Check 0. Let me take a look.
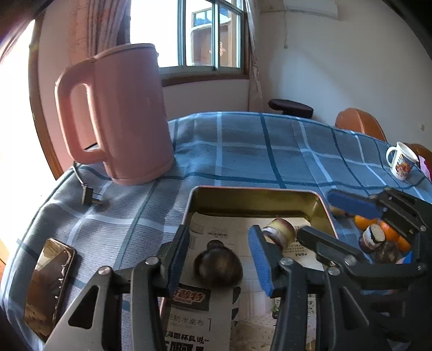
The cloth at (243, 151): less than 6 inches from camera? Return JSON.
{"value": false}
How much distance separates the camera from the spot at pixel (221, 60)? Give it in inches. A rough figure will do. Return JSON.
{"value_in": 61}
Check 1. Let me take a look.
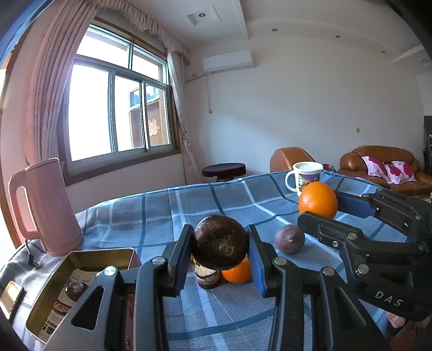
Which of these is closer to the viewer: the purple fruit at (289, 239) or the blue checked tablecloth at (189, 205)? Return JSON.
{"value": "purple fruit"}
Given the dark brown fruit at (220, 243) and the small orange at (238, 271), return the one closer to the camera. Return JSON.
{"value": "dark brown fruit"}
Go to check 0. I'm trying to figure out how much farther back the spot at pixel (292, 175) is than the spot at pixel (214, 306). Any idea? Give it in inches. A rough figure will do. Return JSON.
{"value_in": 6}
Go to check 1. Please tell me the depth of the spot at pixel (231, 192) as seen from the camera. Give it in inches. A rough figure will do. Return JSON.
{"value_in": 19}
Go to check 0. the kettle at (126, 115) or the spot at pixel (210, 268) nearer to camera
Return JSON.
{"value": "spot at pixel (210, 268)"}
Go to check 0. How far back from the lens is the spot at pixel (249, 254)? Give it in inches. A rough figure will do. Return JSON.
{"value_in": 6}
